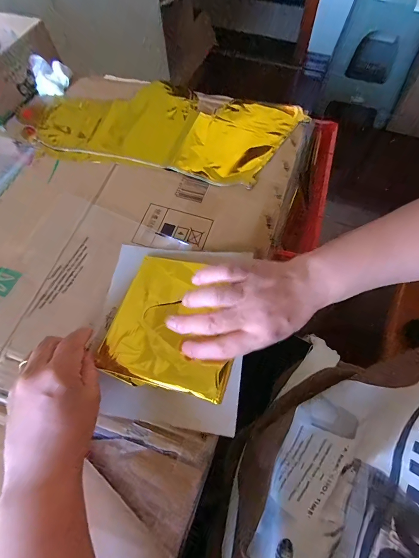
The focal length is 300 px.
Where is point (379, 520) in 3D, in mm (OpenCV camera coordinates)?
(105, 150, 186)

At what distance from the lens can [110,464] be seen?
0.281 meters

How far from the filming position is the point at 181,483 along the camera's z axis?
0.904 ft

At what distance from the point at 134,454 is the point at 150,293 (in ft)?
0.524

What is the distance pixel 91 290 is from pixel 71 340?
3.71 inches

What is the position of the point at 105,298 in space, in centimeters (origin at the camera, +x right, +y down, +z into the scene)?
(-12.0, 2.2, 34.8)

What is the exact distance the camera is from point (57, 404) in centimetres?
22.3

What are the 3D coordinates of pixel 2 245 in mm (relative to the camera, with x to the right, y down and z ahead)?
(-264, -43, 382)

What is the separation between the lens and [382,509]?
0.190 metres

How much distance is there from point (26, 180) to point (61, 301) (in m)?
0.215

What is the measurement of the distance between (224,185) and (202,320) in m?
0.234

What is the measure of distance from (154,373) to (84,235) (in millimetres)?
201

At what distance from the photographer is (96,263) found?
369mm

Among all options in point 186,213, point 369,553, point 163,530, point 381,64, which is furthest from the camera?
point 381,64

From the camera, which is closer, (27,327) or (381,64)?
(27,327)

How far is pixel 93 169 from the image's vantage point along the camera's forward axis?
42.9 cm

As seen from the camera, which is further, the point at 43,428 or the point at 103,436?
the point at 103,436

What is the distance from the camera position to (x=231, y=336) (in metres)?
0.256

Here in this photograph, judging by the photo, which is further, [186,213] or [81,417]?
[186,213]

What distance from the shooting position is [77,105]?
1.646 feet

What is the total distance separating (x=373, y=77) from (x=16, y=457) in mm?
1958

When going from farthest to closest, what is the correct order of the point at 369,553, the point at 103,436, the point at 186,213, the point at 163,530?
the point at 186,213 → the point at 103,436 → the point at 163,530 → the point at 369,553

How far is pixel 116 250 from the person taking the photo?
0.376 metres
